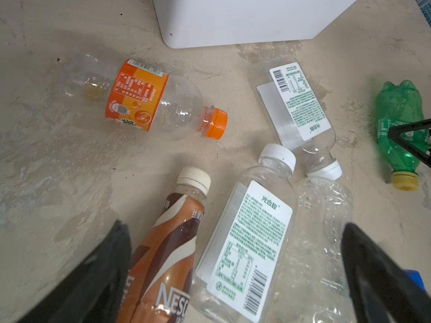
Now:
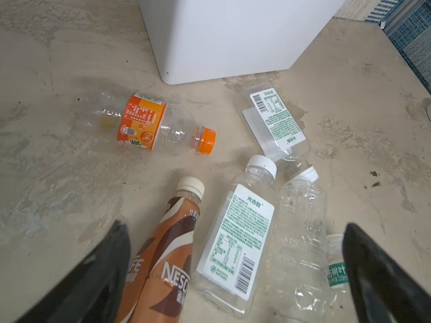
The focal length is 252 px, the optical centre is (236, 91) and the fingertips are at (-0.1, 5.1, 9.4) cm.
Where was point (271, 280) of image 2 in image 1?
[284, 297]
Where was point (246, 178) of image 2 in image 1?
[261, 172]
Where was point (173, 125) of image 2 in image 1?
[176, 102]
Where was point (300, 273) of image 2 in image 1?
[318, 293]
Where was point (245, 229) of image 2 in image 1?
[258, 236]
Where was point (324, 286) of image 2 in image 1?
[346, 309]
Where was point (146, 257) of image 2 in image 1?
[138, 274]
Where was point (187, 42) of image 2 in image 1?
out of view
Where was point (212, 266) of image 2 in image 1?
[218, 283]
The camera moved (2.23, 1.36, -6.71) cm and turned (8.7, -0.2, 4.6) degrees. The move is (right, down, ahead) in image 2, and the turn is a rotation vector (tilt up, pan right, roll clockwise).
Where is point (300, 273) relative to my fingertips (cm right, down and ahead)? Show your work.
Match in image 1: (318, 293)
Lens distortion: small
With the camera's turn undone = (318, 293) rotated by (-8.7, 0.2, -4.6) degrees = (351, 357)
Shift in y = 357 - 273 = 84 px
Pixels from centre = 357 - 91 = 266 px
Depth = (focal length · move down - pixels from centre · move ahead) / shift = (252 · 1.36 - 266 · (-6.71)) / 84 = (342.72 - (-1784.86)) / 84 = 2127.58 / 84 = 25.3 cm
Right of the camera ≈ 6.5 cm
Down from the camera ≈ 17.3 cm
From the fingertips = (right, down, depth) - fingertips = (6.5, 17.3, 25.3) - (-0.1, 5.1, 9.4) = (6.6, 12.2, 15.9) cm
Between the fingers? no
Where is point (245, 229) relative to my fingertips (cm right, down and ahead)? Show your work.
Match in image 1: (258, 236)
Lens distortion: small
With the camera's turn undone = (258, 236) rotated by (-8.7, 0.2, -4.6) degrees = (276, 290)
Shift in y = 290 - 229 = 61 px
Pixels from centre = 290 - 91 = 199 px
Depth = (focal length · move down - pixels from centre · move ahead) / shift = (252 · 1.36 - 199 · (-6.71)) / 61 = (342.72 - (-1335.29)) / 61 = 1678.01 / 61 = 27.5 cm
Right of the camera ≈ 1.0 cm
Down from the camera ≈ 14.2 cm
From the fingertips = (right, down, depth) - fingertips = (1.0, 14.2, 27.5) - (-0.1, 5.1, 9.4) = (1.1, 9.1, 18.1) cm
Between the fingers? no
